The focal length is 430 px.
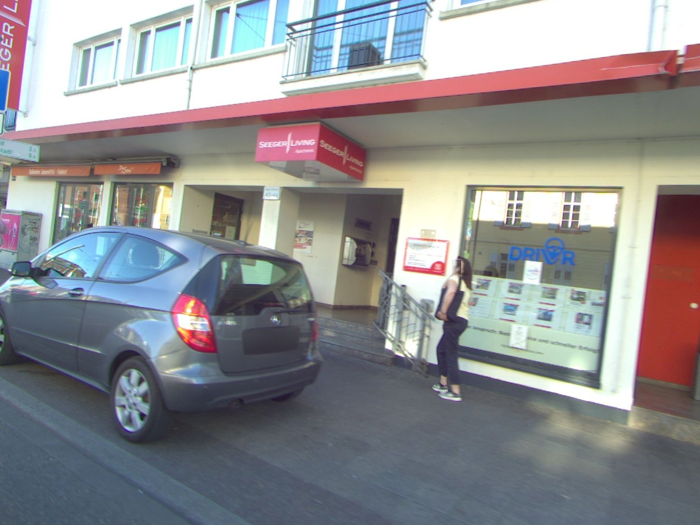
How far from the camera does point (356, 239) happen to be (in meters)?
10.2

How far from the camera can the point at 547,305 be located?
5.79 meters

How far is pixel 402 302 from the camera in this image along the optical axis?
6.54m

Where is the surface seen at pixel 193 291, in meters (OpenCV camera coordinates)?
(-1.15, 0.21, 3.27)

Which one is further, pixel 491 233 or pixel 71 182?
pixel 71 182

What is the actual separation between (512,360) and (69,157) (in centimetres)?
1229

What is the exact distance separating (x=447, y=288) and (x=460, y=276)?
22 cm

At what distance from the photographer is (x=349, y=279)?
405 inches

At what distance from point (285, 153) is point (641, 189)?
185 inches

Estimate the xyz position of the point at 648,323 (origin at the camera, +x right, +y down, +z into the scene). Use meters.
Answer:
(4.59, 0.90, 6.33)

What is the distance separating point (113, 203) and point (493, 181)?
992 cm

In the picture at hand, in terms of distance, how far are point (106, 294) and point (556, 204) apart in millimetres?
10273

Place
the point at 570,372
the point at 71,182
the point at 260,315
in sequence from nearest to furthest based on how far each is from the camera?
the point at 260,315, the point at 570,372, the point at 71,182

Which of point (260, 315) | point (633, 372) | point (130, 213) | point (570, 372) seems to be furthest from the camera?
point (130, 213)

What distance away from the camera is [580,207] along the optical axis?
9986 millimetres

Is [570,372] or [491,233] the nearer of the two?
[570,372]

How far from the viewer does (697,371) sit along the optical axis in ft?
18.7

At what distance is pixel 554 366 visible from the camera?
542 cm

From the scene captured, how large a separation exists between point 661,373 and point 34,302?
8078mm

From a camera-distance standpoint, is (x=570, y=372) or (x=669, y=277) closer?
(x=570, y=372)

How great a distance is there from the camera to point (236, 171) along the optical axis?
9023 millimetres

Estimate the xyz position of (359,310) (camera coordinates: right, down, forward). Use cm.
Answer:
(25, 112, 1051)

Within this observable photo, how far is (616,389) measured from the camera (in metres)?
4.97
